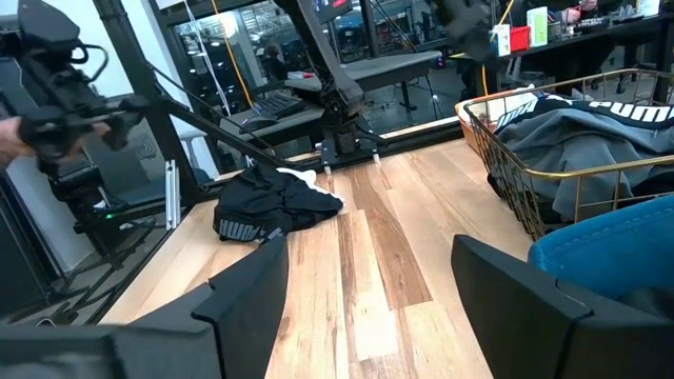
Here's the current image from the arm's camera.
How far off is the surface at 16,308 from whoever took this picture? (Unit: cm) A rough figure will do. Number only.
235

camera to the surface at 99,275 distance pls
(Unit: cm) A rough figure will do. Number only.
266

Camera-to-surface at 350,334 range? (Unit: cm) A rough figure will do. Number only.
32

Checking: how far is the surface at 373,251 from the surface at 343,338? (Unit: cm) A rough figure will do. Number only.
14

Which has the larger depth value, the surface at 85,271 or the surface at 218,218?
surface at 85,271

In terms of distance to the camera, which is greater: the surface at 373,251 or the surface at 343,338?
surface at 373,251

